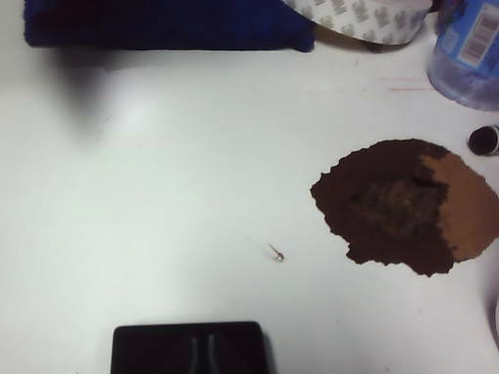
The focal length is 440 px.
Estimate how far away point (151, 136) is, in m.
0.24
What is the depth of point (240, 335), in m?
0.14
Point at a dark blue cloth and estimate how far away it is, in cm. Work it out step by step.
Pixel: (134, 24)
Endpoints: (25, 22), (312, 25)
Apparent size = √((312 - 25)² + (25 - 22)²) = 287 px
Physical size ≈ 19.5 cm
Depth = focal length · physical size / apparent size = 440 · 19.5 / 287 = 29.9 cm
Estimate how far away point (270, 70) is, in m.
0.28
